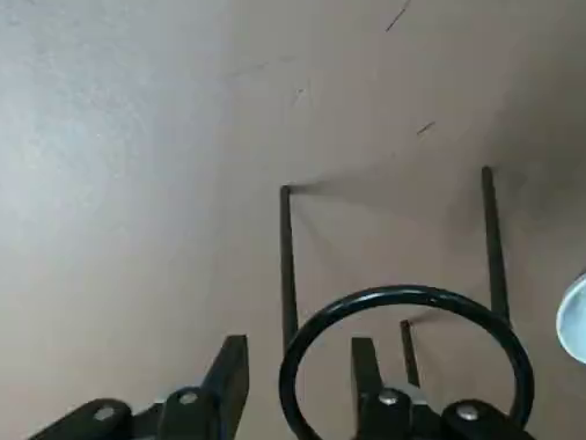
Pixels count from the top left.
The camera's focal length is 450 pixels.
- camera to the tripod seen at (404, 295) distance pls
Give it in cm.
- 13.8 centimeters.
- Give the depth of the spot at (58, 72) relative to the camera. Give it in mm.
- 247 millimeters.
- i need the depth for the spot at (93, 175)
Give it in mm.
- 269 millimeters.
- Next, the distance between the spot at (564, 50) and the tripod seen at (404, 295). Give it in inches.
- 6.1 inches.
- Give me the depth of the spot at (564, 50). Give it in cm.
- 20.2 centimeters.
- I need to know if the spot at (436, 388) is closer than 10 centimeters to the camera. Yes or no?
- No.
